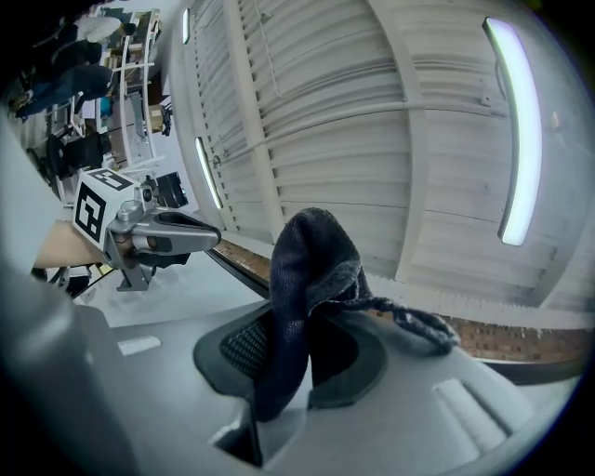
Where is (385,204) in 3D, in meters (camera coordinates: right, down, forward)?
(0.752, -0.238, 1.017)

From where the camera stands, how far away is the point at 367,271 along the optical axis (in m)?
1.406

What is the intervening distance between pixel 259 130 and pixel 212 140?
4.684ft

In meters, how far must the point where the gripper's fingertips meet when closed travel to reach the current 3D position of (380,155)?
1.196

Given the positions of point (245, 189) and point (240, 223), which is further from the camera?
point (240, 223)

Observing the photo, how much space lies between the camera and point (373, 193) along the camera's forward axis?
104.1cm

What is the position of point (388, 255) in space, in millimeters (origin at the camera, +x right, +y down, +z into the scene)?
(900, 200, 1180)

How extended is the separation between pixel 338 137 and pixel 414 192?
2.369 feet

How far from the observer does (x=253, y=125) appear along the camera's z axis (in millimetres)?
1280

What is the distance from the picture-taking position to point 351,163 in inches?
40.71

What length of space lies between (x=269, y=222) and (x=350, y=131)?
1338 millimetres

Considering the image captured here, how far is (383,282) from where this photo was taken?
1054 mm

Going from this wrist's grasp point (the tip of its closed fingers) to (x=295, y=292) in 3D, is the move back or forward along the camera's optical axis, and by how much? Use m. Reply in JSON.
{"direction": "back", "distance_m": 0.026}

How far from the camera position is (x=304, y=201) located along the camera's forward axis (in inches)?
59.89

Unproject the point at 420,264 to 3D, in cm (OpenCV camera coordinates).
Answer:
(112.0, 26.8, 97.4)

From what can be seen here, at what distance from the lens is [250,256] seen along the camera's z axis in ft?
6.107

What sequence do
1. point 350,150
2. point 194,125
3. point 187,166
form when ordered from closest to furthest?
point 350,150, point 194,125, point 187,166

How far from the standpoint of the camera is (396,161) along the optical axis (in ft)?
2.686

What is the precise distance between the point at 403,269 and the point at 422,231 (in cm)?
33.3

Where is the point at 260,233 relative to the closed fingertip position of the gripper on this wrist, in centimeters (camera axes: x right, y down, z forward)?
(-56.3, -5.8, 233.0)

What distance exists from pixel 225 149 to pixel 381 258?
104.40 inches

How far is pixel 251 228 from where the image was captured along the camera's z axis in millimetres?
2567

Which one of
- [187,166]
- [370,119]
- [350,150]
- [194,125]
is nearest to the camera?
[370,119]

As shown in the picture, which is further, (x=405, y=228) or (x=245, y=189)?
(x=245, y=189)

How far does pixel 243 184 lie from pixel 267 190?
0.744 metres

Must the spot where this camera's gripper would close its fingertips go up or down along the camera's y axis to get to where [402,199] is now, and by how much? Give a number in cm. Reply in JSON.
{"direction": "up", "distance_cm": 32.0}
